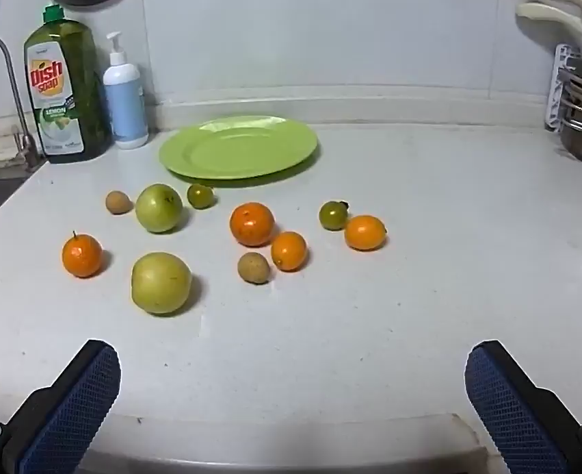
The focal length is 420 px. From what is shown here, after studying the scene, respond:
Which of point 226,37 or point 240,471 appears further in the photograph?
point 226,37

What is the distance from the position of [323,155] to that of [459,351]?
1.191 feet

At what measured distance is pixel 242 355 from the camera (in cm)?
29.6

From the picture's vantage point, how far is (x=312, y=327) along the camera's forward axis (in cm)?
31.7

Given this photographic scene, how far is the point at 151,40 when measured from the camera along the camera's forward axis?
2.029 ft

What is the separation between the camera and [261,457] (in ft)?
0.75

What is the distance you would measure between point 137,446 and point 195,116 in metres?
0.57

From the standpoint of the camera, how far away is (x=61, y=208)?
0.48m

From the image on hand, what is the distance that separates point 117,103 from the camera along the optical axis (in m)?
0.58

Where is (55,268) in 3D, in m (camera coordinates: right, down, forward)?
(-0.240, 0.035, 0.382)

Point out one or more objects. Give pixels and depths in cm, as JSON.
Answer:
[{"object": "green plate", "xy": [239, 148], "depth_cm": 59.8}]

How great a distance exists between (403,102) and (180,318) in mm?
525

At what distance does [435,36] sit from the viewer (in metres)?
0.61

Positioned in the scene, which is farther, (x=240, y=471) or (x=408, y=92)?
(x=408, y=92)

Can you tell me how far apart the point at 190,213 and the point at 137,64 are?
1.161 feet

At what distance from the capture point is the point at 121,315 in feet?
1.08

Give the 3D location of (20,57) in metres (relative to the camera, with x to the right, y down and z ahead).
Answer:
(-0.503, -0.325, 0.613)

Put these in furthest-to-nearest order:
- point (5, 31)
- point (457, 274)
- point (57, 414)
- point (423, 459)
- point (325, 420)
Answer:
1. point (5, 31)
2. point (457, 274)
3. point (325, 420)
4. point (423, 459)
5. point (57, 414)
